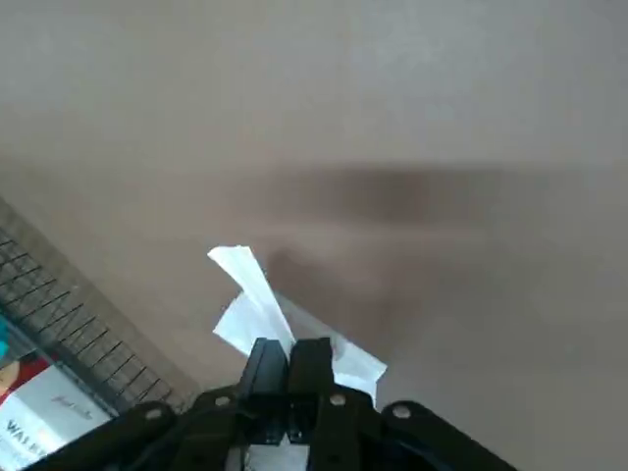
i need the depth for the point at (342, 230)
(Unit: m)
0.225 m
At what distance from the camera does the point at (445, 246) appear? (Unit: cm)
21.4 cm
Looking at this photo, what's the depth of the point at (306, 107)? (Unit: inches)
8.1 in
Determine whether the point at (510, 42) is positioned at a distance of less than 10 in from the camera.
yes
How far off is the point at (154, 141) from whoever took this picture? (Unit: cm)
23.4 cm
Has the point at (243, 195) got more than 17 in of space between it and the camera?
no
